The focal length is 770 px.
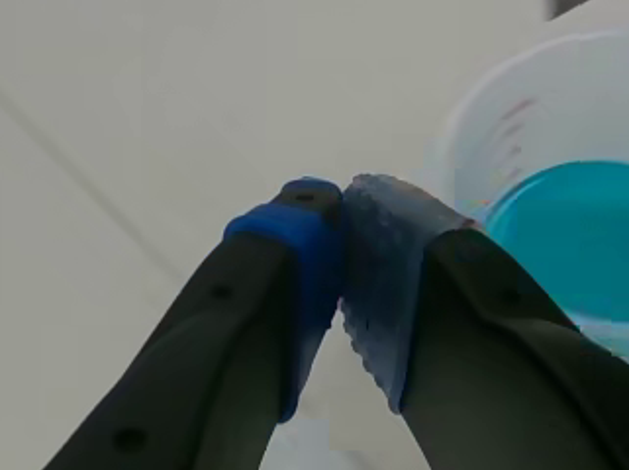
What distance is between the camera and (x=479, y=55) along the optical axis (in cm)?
33.6

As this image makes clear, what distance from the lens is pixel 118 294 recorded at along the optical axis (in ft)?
1.058

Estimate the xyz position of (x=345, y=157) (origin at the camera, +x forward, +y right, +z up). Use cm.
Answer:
(32.7, 1.3, 3.3)

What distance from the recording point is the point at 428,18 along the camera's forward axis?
1.153 ft

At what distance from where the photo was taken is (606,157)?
265 mm

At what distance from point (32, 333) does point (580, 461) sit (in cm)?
29.6

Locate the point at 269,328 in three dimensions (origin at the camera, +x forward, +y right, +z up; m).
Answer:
(0.087, -0.005, -0.010)

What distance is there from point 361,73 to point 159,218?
0.365 ft

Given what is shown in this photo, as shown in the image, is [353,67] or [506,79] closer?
[506,79]

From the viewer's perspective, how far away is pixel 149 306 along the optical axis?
1.038 feet

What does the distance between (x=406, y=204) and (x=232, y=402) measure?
4.1 centimetres

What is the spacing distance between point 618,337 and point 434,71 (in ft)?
0.579

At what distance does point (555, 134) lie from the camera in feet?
0.844

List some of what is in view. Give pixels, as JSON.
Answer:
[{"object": "blue beaker", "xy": [624, 249]}]

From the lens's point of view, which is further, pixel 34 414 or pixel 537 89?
pixel 34 414

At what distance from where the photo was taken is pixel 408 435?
269 millimetres

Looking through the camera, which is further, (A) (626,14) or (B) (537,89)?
(A) (626,14)

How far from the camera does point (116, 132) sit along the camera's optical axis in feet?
1.195
